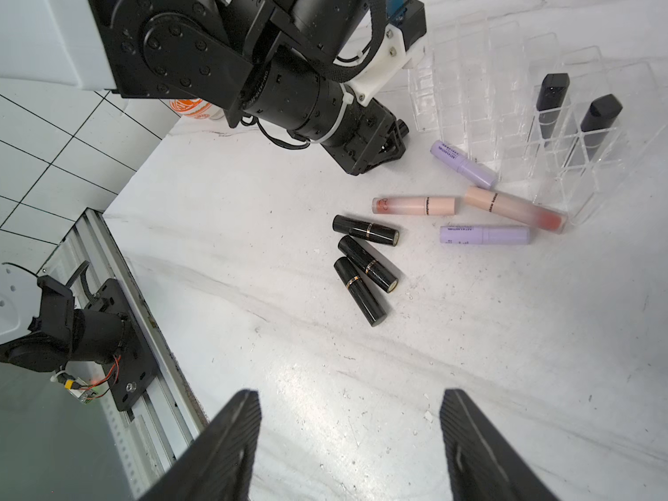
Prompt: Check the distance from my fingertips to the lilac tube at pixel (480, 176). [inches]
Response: 11.2 inches.

